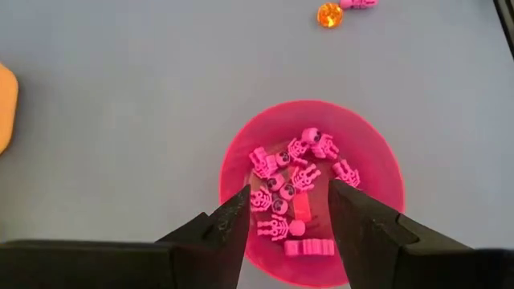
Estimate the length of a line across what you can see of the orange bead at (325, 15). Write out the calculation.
Physical size: about 2.4 cm
Opposite edges: (317, 15), (342, 15)
Size in the image = 342 - 317 = 25 px
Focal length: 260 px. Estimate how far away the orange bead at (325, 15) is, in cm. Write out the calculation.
Distance from the camera = focal length * physical size / size in the image = 260 * 2.4 / 25 = 25.0 cm
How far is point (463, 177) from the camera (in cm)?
21.8
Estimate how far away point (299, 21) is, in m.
0.254
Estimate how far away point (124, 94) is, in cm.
22.9
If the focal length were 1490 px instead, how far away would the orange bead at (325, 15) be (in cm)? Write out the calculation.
Distance from the camera = focal length * physical size / size in the image = 1490 * 2.4 / 25 = 143.0 cm
